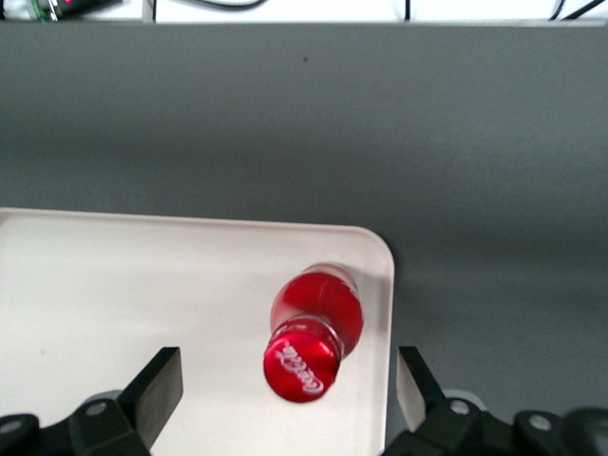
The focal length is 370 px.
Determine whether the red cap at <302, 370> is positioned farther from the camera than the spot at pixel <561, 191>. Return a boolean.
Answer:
false
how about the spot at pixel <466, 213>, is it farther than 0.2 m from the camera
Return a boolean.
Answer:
true
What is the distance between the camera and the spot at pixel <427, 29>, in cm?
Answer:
31.5 cm
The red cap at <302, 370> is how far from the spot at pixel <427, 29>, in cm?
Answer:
30.3 cm
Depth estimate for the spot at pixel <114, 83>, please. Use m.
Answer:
0.330 m
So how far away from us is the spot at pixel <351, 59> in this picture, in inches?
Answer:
12.5 in
